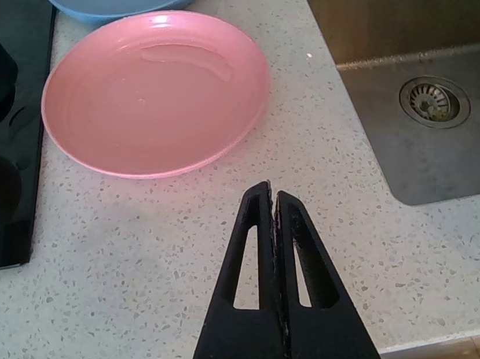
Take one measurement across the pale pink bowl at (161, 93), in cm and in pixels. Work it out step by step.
Real size ≈ 19.8 cm
Opposite edges: (44, 123), (267, 67)
Apparent size = √((267 - 44)² + (123 - 67)²) = 230 px
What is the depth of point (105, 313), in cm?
25.6
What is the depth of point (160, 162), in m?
0.304
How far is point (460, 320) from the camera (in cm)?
24.5
